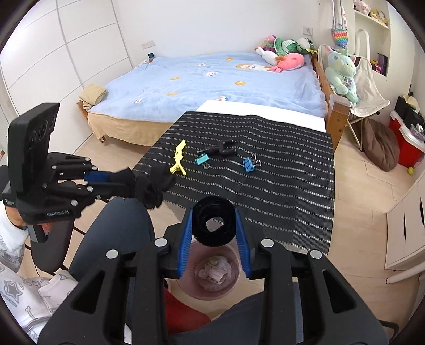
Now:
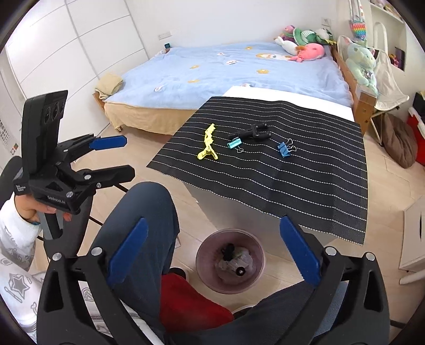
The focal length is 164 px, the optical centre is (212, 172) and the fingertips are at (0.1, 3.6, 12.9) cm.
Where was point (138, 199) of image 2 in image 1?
[115, 211]
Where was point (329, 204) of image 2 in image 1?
[291, 216]
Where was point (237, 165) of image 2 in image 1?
[203, 180]
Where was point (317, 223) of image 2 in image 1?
[278, 235]
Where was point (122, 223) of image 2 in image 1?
[105, 233]
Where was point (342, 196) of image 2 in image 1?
[305, 208]
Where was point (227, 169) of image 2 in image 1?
[194, 184]
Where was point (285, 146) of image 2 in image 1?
[250, 161]
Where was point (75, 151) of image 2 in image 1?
[63, 172]
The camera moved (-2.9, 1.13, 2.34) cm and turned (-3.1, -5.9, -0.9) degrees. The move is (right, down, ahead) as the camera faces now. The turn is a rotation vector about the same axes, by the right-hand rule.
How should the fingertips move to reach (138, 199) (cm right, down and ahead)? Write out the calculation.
In image 1: (115, 211)
Lens distortion: too large to triangulate
Depth ≈ 31.8 cm
Right of the camera ≈ -15.7 cm
Down from the camera ≈ 5.7 cm
From the fingertips = (right, down, depth) - fingertips = (-15.7, 5.7, 31.8) - (0.1, 3.6, 12.9) = (-15.8, 2.1, 18.9) cm
Would closing now pinch that exact spot? no
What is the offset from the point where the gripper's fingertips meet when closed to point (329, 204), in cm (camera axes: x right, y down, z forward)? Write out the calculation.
In image 1: (291, 216)
Lens distortion: too large to triangulate
Depth ≈ 19.5 cm
Right of the camera ≈ 17.4 cm
Down from the camera ≈ 4.8 cm
From the fingertips = (right, down, depth) - fingertips = (17.4, 4.8, 19.5) - (0.1, 3.6, 12.9) = (17.3, 1.2, 6.6) cm
Would closing now pinch that exact spot? no
